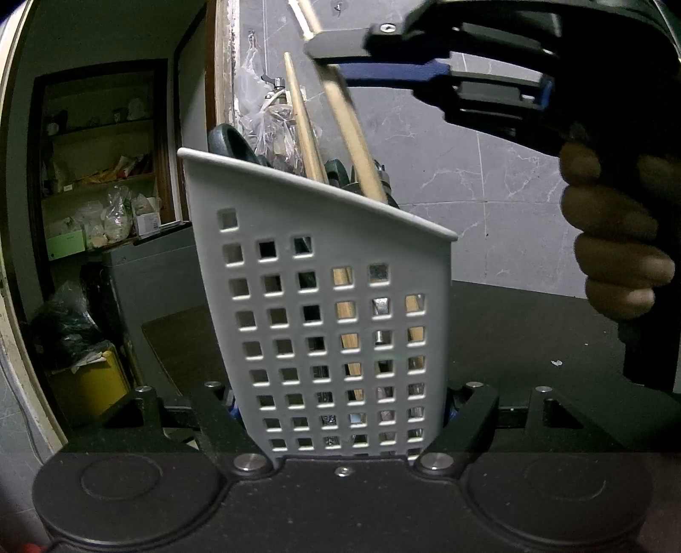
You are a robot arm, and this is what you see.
Prompt: How far off is point 443,134 from whoever took this picture?
(A) 262mm
(B) 498mm
Response: (B)

Prompt: Point 513,204 vs point 284,339: how much deeper into the scene is the first?
(A) 191mm
(B) 103mm
(C) 653mm
(D) 353mm
Response: (D)

Prompt: Which one is closer up, point 171,286 or point 457,175?
(A) point 171,286
(B) point 457,175
Response: (B)

Prompt: How far would I have to move to get from point 457,175 to point 435,416 in a straight line?
(A) 503mm
(B) 321mm
(C) 205mm
(D) 787mm
Response: (A)

